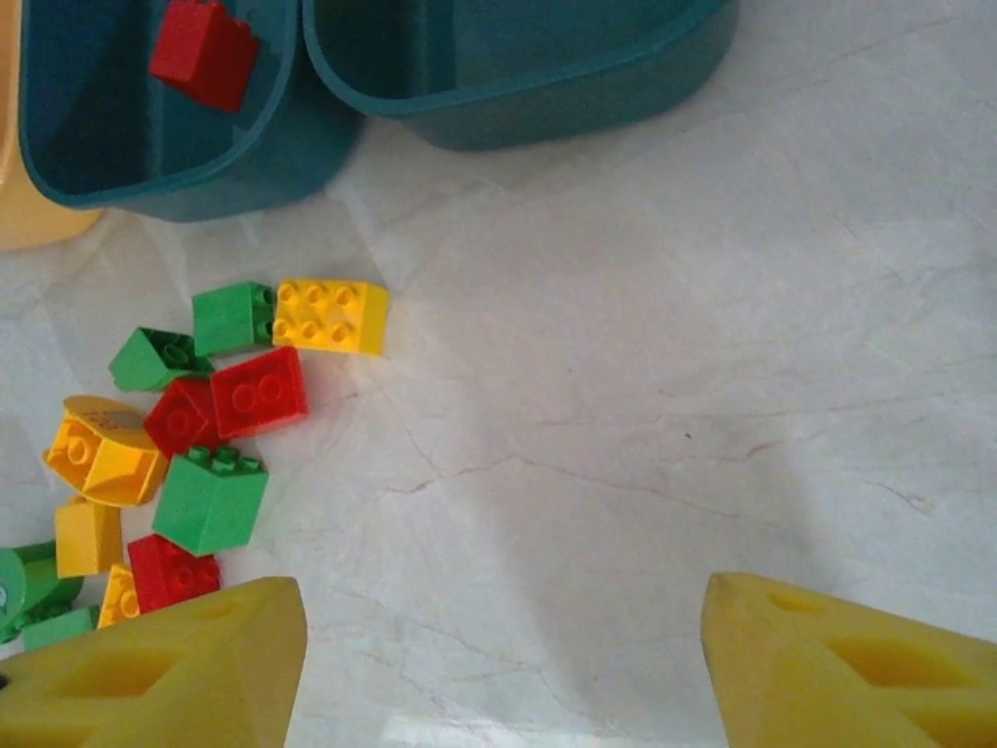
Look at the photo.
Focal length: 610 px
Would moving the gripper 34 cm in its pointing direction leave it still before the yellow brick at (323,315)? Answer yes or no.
no
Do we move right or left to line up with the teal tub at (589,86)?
right
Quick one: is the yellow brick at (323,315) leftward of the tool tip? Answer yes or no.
yes
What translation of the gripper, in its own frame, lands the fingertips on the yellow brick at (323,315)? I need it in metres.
0.077 m left, then 0.024 m down, then 0.188 m forward
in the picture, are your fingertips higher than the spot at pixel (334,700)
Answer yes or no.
yes
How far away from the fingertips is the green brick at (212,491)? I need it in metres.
0.222 m
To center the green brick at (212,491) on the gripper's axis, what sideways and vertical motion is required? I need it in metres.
0.128 m left, then 0.095 m down
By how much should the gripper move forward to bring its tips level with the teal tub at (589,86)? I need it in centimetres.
15.4 cm
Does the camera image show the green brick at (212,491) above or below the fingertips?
above
